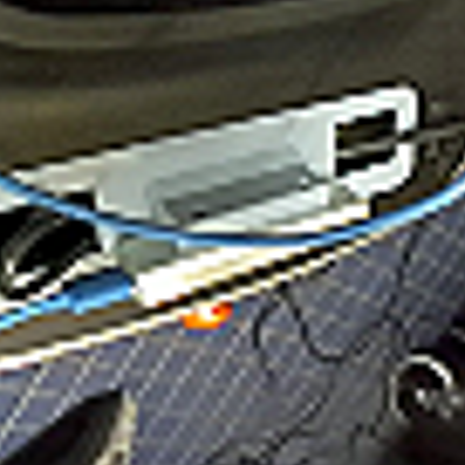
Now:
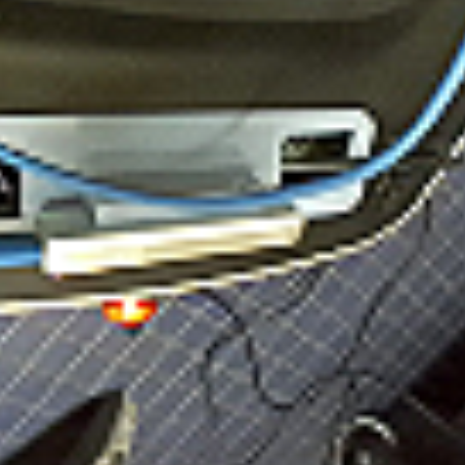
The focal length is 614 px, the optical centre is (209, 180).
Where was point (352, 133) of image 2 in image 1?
[396, 110]
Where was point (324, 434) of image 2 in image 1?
[378, 378]
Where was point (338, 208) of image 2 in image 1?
[394, 182]
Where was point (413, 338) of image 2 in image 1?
[451, 272]
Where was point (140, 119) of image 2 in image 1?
[197, 137]
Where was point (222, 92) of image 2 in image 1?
[270, 95]
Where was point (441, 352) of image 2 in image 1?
out of view
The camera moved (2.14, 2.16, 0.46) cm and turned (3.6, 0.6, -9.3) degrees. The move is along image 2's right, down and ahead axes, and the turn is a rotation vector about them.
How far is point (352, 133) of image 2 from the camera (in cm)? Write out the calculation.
Match in image 1: (396, 110)
Lens distortion: small
Corrected for the turn = (396, 110) rotated by (-3.6, -0.6, 9.3) degrees = (394, 179)
Disparity in y = 179 - 133 = 46 px
Pixels from centre = 179 - 180 = -1 px
Depth = (focal length × move down - pixels from centre × move ahead) / disparity = (614 × 2.16 - (-1) × 0.46) / 46 = (1326.24 - (-0.46)) / 46 = 1326.7 / 46 = 28.8 cm
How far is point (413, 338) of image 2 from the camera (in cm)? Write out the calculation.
Match in image 1: (451, 272)
Lens distortion: small
Corrected for the turn = (451, 272) rotated by (-3.6, -0.6, 9.3) degrees = (425, 349)
Disparity in x = 425 - 413 = 12 px
Pixels from centre = 425 - 209 = 216 px
Depth = (focal length × move right - pixels from centre × move ahead) / disparity = (614 × 2.14 - 216 × 0.46) / 12 = (1313.96 - 99.36) / 12 = 1214.6 / 12 = 101.2 cm
